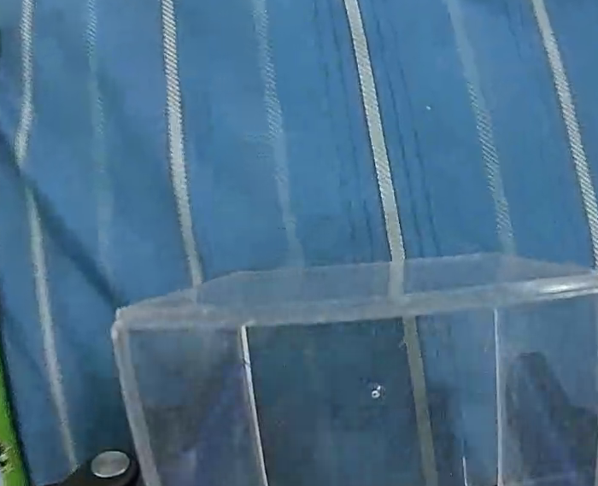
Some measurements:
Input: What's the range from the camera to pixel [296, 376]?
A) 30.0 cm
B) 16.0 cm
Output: B
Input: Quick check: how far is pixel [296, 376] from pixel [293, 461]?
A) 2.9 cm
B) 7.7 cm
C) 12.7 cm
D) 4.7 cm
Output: A
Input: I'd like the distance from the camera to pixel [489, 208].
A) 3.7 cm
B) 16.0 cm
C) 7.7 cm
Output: B
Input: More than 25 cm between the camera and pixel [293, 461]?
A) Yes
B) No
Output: B
